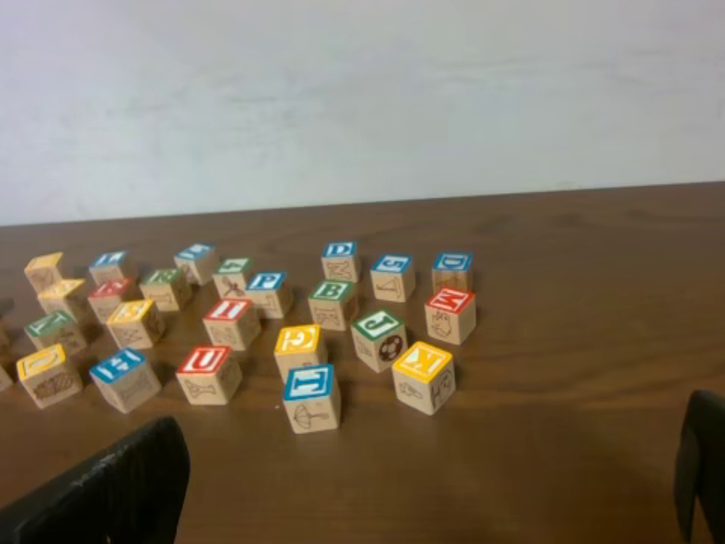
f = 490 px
Do I correct left or right to get aligned with the yellow block @ (43, 360)? Return JSON.
Answer: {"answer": "left"}
How far does the hand have to reach forward to get level with the green-faced cube @ (379, 331), in centimetres? Return JSON.
Answer: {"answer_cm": 23.0}
how much to nudge the hand left or right for the green-faced cube @ (379, 331)
I need it in centimetres. Return JSON. Count left as positive.
Answer: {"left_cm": 3.0}
